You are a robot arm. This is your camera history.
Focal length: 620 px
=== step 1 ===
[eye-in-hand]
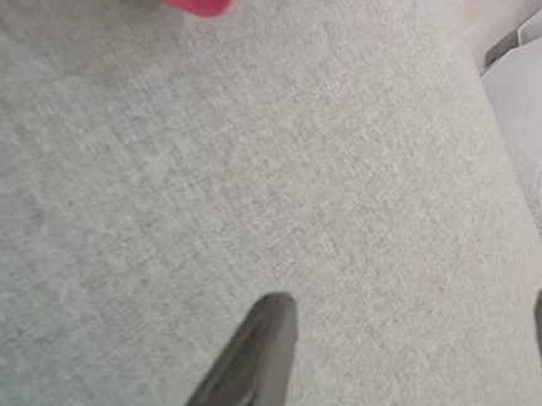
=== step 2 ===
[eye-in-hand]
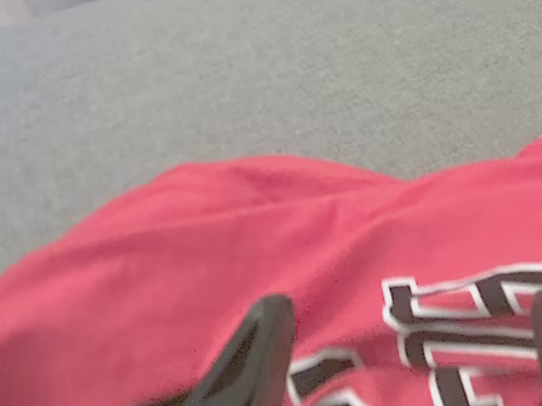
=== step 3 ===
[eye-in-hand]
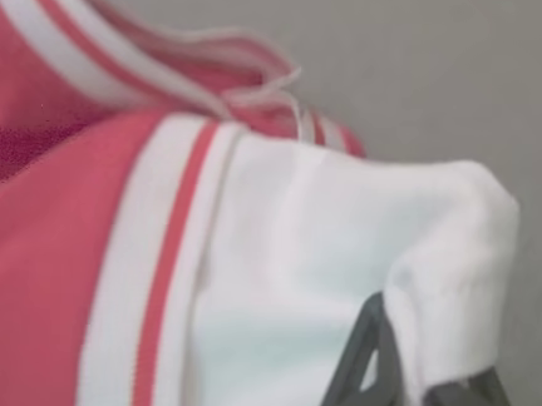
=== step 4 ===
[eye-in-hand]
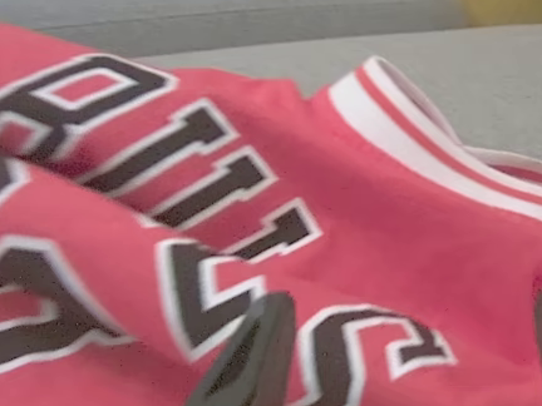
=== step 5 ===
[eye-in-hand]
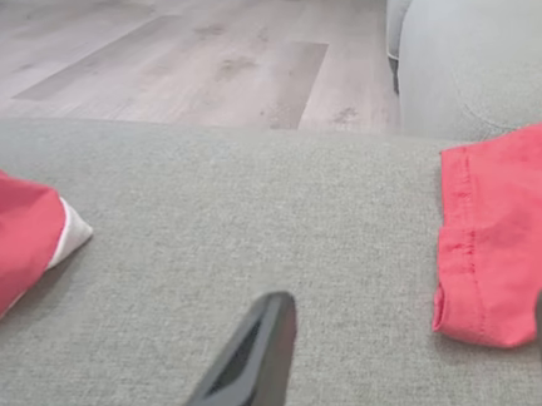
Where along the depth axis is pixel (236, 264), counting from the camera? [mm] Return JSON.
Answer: {"result_mm": 286}
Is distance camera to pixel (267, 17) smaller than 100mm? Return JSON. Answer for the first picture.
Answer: {"result": false}
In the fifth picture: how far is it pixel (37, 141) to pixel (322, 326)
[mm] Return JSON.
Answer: {"result_mm": 273}
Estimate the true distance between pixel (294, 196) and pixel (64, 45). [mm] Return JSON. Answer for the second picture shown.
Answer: {"result_mm": 182}
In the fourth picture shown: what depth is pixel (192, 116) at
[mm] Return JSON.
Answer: {"result_mm": 173}
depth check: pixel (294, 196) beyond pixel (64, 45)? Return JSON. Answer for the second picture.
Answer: {"result": false}
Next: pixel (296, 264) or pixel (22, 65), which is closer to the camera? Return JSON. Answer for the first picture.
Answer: {"result": "pixel (22, 65)"}
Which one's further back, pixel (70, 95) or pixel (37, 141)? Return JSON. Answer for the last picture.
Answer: {"result": "pixel (70, 95)"}
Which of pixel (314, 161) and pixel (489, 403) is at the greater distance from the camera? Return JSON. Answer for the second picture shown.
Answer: {"result": "pixel (314, 161)"}
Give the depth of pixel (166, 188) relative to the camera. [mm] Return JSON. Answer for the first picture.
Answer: {"result_mm": 145}
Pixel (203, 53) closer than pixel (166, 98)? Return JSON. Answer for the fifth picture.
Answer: {"result": false}
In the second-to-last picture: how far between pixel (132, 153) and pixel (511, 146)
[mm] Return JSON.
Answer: {"result_mm": 174}
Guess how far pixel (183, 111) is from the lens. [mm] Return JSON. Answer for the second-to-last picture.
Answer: {"result_mm": 173}
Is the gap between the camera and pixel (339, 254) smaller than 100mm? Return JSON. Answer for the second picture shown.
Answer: {"result": false}
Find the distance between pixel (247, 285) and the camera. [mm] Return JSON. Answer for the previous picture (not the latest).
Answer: {"result_mm": 152}
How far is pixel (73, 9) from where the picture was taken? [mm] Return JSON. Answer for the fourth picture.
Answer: {"result_mm": 457}
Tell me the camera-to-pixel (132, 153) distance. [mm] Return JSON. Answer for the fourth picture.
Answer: {"result_mm": 170}
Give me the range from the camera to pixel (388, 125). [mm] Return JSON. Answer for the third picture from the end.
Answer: {"result_mm": 236}
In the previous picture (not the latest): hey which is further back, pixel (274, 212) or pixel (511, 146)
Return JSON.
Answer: {"result": "pixel (511, 146)"}
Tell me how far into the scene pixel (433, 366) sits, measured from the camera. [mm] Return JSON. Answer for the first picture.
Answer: {"result_mm": 207}
